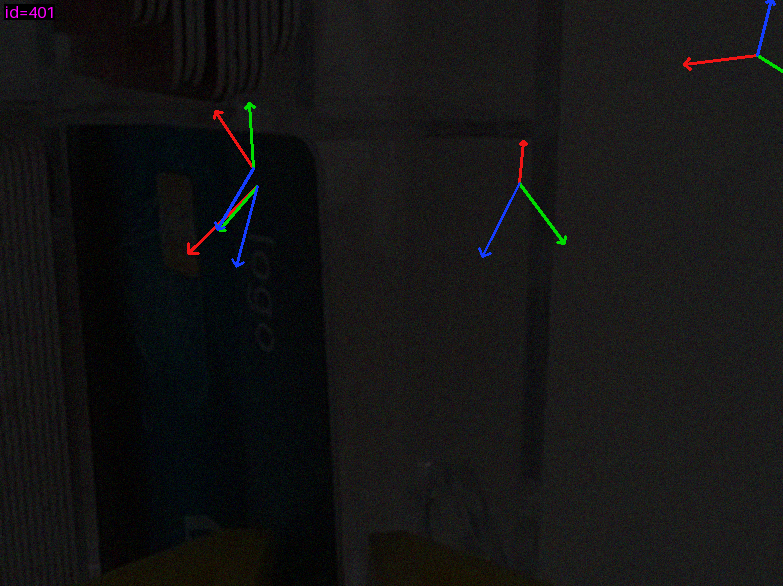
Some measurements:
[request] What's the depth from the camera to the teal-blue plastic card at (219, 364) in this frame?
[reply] Approximately 0.093 meters.
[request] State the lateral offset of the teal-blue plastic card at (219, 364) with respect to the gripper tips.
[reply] Roughly 0.011 meters to the left for the teal-blue plastic card at (219, 364).
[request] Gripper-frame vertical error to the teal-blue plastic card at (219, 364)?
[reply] Target offset 0.020 meters up.
